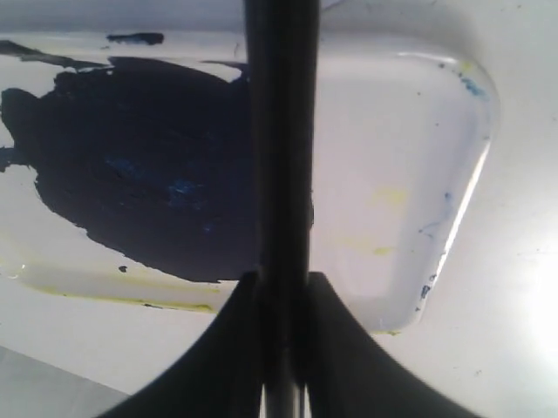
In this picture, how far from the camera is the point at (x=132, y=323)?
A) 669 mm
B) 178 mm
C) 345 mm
C
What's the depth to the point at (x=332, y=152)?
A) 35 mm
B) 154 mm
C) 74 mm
B
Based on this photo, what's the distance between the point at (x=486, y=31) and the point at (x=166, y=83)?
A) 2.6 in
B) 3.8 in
B
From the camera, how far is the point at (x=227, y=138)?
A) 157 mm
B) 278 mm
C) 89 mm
A
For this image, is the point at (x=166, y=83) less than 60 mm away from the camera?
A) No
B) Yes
A
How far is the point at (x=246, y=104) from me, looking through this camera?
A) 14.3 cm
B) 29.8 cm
A
